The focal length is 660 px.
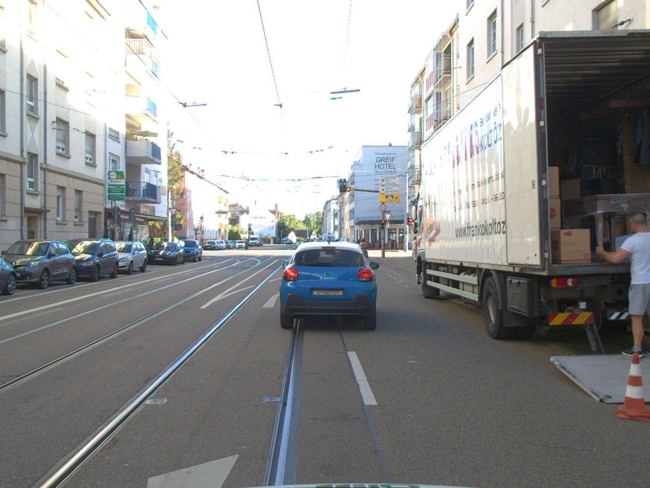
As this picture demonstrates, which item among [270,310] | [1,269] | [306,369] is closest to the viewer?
[306,369]

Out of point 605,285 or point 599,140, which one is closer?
point 605,285

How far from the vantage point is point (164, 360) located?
8562 millimetres

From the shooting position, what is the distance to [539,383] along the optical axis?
7558mm

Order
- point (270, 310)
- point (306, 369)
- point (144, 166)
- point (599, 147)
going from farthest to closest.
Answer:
1. point (144, 166)
2. point (270, 310)
3. point (599, 147)
4. point (306, 369)

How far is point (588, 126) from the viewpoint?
11.4 metres

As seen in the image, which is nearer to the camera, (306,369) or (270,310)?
(306,369)

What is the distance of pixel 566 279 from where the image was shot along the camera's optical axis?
8.25 m

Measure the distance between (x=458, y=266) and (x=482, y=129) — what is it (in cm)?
341

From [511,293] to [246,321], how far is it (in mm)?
5172

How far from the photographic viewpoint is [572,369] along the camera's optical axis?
7641mm

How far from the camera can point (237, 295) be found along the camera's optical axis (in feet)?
60.9

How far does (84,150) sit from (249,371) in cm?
3151

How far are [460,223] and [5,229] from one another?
68.9 feet

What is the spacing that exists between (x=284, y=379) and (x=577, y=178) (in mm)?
7093

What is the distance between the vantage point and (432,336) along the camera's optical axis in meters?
11.0

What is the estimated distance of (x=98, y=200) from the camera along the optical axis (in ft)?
127

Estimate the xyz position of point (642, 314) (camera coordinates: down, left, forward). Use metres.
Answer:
(0.80, -3.81, 7.83)

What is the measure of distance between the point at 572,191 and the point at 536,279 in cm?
262

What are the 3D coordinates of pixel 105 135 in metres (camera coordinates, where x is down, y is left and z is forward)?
(-6.27, 13.32, 40.00)

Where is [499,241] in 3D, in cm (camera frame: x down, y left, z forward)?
(-3, -274, 1027)

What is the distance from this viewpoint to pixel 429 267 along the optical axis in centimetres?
1768

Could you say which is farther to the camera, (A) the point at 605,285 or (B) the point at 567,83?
(B) the point at 567,83
